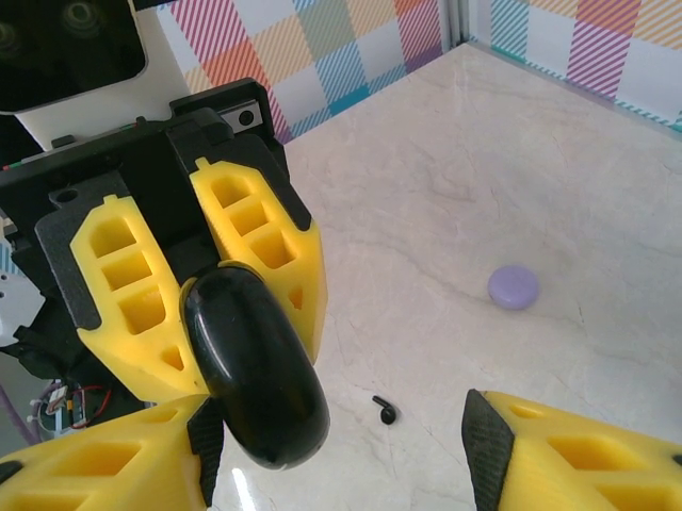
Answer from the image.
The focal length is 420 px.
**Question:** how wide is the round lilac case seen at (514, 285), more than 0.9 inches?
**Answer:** yes

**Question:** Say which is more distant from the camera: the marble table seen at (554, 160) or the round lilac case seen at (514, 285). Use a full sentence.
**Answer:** Comparing the round lilac case seen at (514, 285) and the marble table seen at (554, 160), the more distant object is the marble table.

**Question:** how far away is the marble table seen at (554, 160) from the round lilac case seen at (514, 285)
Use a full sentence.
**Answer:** Going straight from the round lilac case seen at (514, 285) to the marble table seen at (554, 160) covers 21.2 centimetres.

